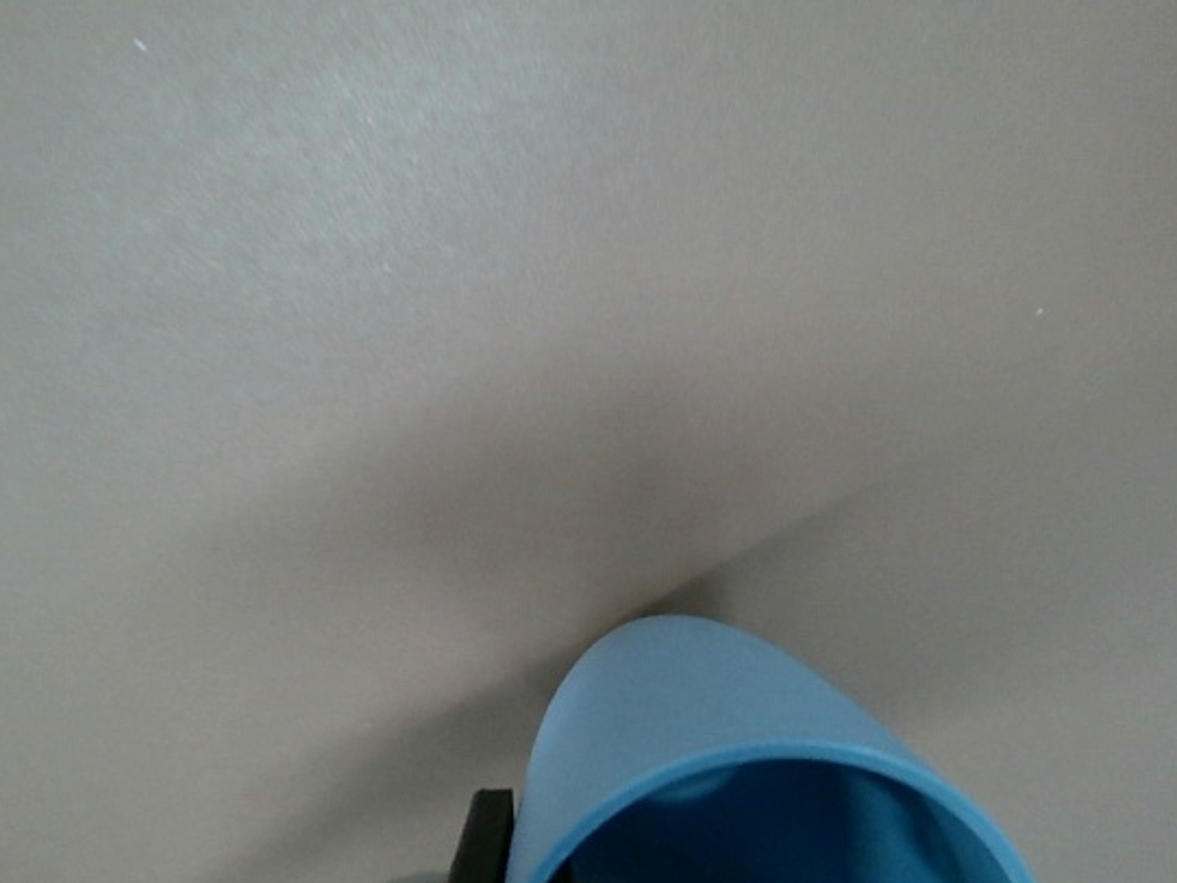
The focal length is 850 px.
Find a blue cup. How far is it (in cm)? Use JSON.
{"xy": [779, 823], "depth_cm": 19.9}
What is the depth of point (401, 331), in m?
0.195
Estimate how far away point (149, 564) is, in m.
0.202
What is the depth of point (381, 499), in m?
0.204
